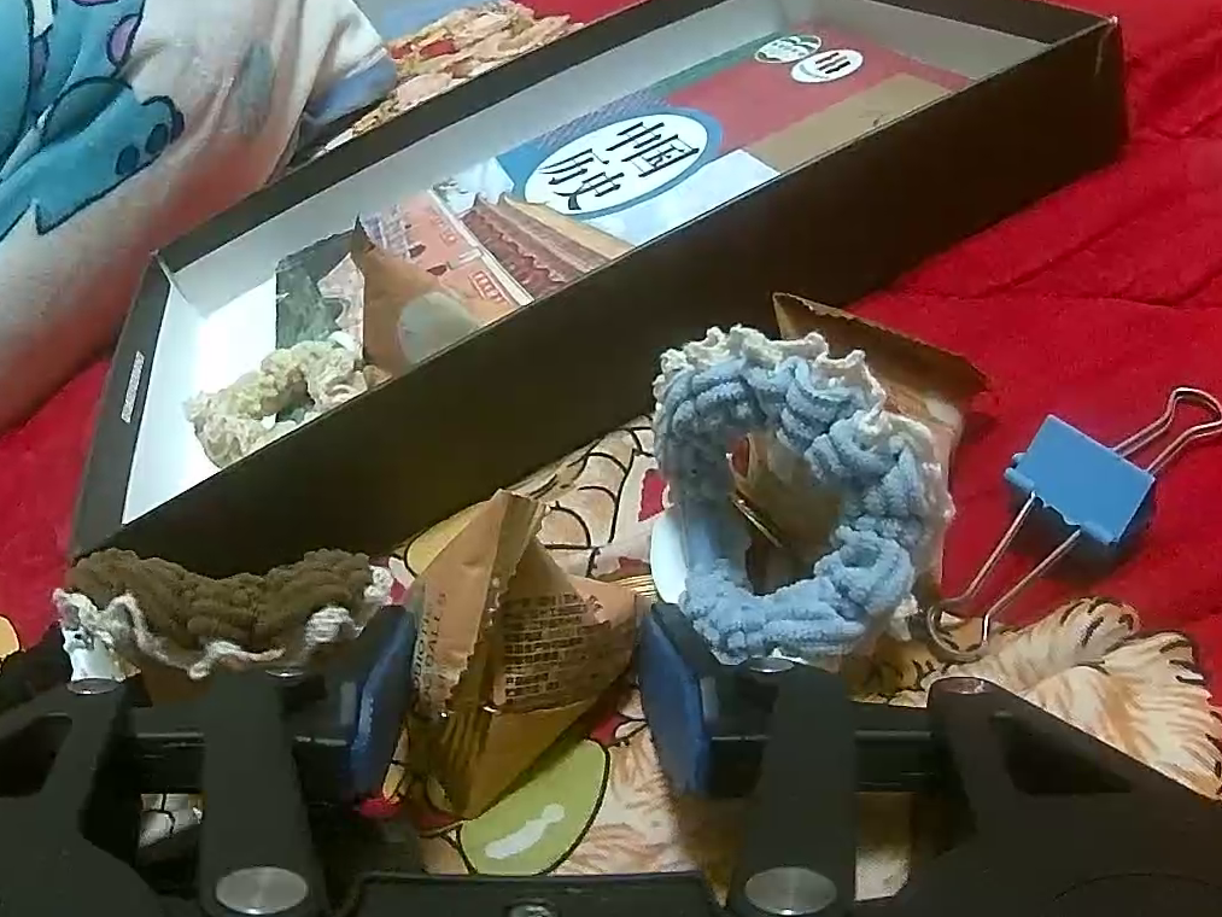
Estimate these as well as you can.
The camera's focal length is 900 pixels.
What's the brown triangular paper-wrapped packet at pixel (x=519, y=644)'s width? About 3.4 cm.
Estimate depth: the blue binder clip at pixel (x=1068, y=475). About 13.5 cm.
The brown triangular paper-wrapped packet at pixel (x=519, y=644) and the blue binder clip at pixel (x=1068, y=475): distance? About 9.7 cm.
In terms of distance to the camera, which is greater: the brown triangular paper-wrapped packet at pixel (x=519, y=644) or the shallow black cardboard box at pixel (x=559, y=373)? The shallow black cardboard box.
